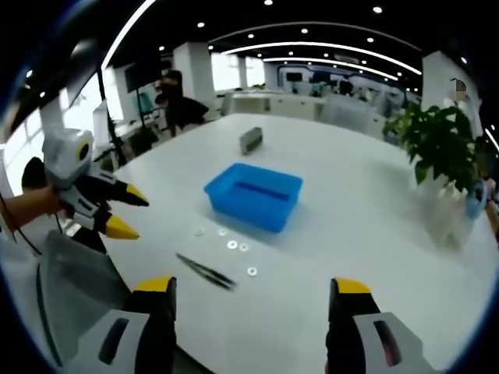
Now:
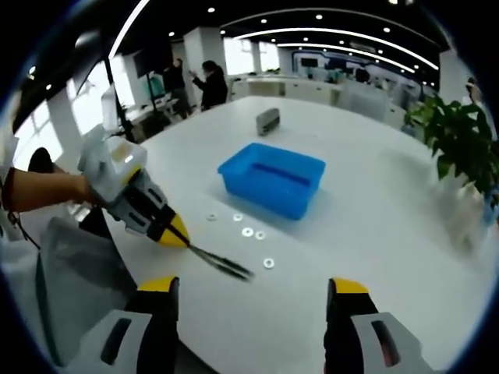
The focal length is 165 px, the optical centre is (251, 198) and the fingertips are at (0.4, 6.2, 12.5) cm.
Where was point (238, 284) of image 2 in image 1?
[224, 292]
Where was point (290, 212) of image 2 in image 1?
[271, 225]
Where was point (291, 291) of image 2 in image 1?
[274, 296]
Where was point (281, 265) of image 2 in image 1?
[264, 273]
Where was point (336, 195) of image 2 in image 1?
[316, 207]
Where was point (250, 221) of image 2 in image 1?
[234, 235]
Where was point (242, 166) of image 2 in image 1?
[227, 185]
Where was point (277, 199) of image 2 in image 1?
[258, 215]
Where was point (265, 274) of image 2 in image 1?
[249, 282]
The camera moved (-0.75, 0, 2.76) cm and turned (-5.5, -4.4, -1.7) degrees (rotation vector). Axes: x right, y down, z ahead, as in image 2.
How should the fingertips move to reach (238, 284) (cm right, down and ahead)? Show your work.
Match in image 1: (224, 292)
Lens distortion: too large to triangulate
Depth ≈ 19.7 cm
Right of the camera ≈ -1.8 cm
Down from the camera ≈ 11.3 cm
From the fingertips = (right, down, depth) − fingertips = (-1.8, 11.3, 19.7) − (0.4, 6.2, 12.5) = (-2.2, 5.1, 7.2) cm
Would closing now pinch that exact spot? no
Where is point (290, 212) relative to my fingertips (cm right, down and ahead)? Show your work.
Match in image 1: (271, 225)
Lens distortion: small
Corrected for the turn = (271, 225) rotated by (5.5, 4.4, 1.7) degrees = (283, 210)
Shift in x = 283 − 290 = -7 px, too small to triangulate
Depth ≈ 25.7 cm
Right of the camera = (x − centre x) × depth ÷ focal length = (290 − 251) × 25.7 ÷ 165 = 6.1 cm
Down from the camera = (y − centre y) × depth ÷ focal length = (212 − 198) × 25.7 ÷ 165 = 2.2 cm
From the fingertips = (right, down, depth) − fingertips = (6.1, 2.2, 25.7) − (0.4, 6.2, 12.5) = (5.7, -4.0, 13.2) cm
Would closing now pinch that exact spot? no
